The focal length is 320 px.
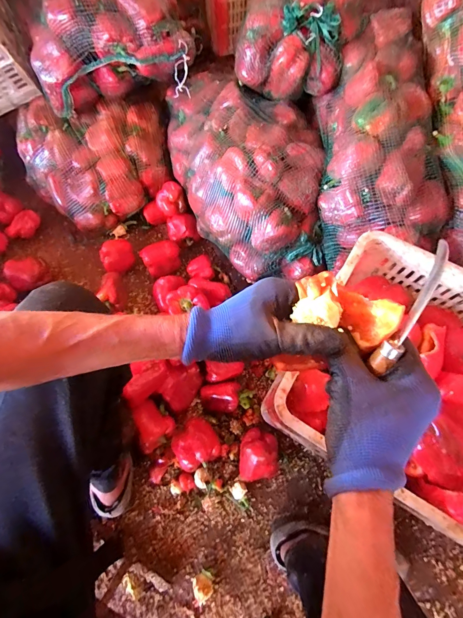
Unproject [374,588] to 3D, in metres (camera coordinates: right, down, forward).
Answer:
(0.092, 0.179, 0.205)

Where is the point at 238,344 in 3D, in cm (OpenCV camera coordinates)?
(0.6, 3.2, 28.6)

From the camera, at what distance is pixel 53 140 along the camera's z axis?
3.073ft

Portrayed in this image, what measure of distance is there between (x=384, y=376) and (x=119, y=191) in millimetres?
873

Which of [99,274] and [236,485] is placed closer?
[236,485]

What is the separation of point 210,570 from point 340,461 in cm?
59.3

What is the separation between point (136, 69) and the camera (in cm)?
87.5

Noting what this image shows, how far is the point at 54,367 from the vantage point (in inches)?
11.75

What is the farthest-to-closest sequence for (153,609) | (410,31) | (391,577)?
(410,31) > (153,609) > (391,577)

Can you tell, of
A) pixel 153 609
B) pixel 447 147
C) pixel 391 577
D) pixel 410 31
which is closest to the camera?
pixel 391 577

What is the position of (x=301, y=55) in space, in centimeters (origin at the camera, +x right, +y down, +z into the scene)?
(17.2, -62.1, 78.4)

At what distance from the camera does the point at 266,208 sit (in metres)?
0.740

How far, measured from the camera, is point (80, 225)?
38.15 inches

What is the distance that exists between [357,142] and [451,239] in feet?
1.005

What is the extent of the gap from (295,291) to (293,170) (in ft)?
1.872

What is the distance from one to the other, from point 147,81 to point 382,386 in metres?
1.113

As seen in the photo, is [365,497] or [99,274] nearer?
[365,497]

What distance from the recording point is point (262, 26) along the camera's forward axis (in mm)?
794

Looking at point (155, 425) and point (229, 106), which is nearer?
point (155, 425)

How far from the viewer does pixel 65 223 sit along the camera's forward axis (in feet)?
3.538

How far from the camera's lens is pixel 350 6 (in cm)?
81.7

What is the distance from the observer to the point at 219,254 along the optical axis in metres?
0.978

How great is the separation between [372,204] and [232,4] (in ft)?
3.676
